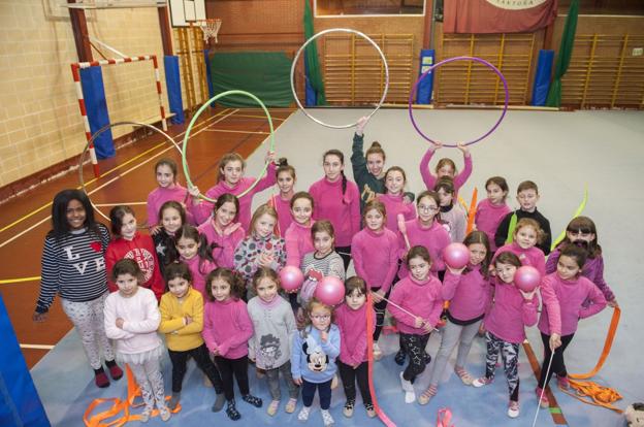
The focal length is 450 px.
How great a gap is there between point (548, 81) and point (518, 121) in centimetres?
260

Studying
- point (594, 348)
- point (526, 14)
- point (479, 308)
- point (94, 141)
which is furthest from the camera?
point (526, 14)

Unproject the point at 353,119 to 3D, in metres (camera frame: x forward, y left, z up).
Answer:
(13.02, -0.91, 2.74)

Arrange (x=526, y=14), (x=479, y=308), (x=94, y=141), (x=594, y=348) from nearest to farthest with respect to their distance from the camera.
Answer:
(x=479, y=308) → (x=594, y=348) → (x=94, y=141) → (x=526, y=14)

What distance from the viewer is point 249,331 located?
119 inches

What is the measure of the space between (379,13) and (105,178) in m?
10.8

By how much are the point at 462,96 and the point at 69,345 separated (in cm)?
1374

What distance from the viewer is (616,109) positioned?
14148 mm

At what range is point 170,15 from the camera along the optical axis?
1261 cm

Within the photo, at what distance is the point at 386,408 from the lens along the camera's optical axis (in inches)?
128

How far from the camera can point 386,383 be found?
3.50 metres

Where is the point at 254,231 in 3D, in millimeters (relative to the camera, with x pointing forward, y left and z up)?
(3436, 518, -138)

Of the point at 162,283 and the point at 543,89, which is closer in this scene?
the point at 162,283

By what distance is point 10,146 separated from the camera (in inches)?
294

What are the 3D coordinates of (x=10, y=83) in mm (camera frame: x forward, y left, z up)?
(7414, 5142, 2157)

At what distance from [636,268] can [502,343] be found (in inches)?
114

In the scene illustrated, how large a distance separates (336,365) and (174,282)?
1.28 m

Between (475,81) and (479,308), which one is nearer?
(479,308)

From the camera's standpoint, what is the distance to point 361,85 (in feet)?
49.2

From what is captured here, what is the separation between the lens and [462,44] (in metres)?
14.3

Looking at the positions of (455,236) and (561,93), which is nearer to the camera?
(455,236)

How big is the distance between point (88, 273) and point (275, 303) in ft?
4.43

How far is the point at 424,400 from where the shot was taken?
3.29 m
